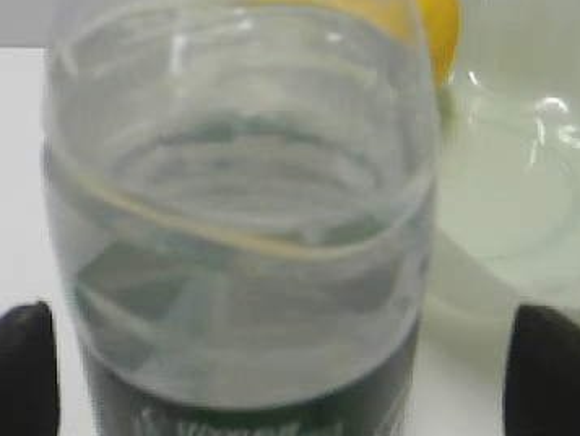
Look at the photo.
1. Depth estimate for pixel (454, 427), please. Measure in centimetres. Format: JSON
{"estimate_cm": 20.8}
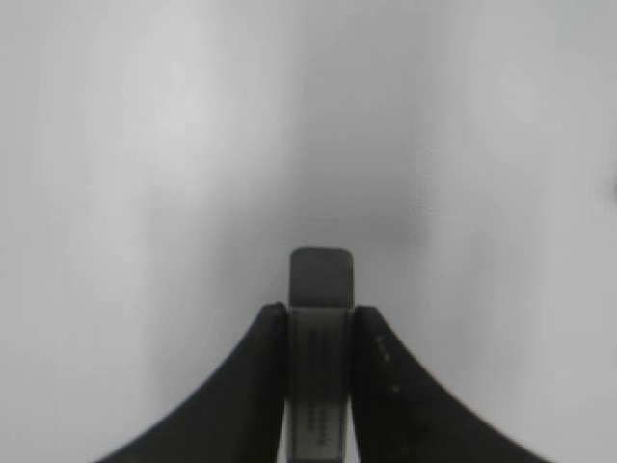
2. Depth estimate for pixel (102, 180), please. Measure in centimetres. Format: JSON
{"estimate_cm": 15.5}
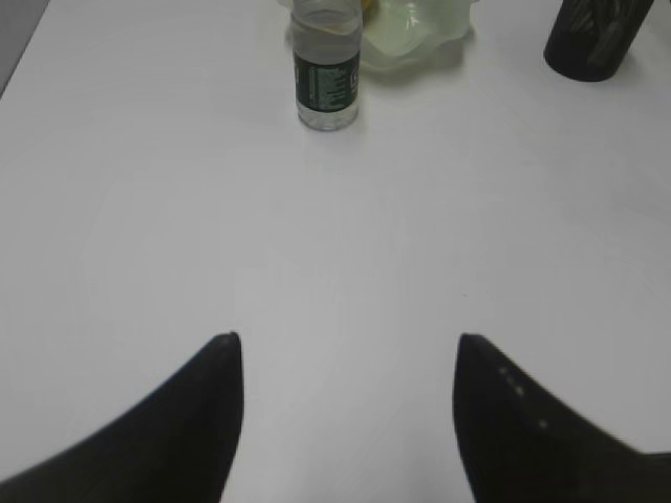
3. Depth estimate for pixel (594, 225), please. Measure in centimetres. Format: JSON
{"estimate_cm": 43.1}
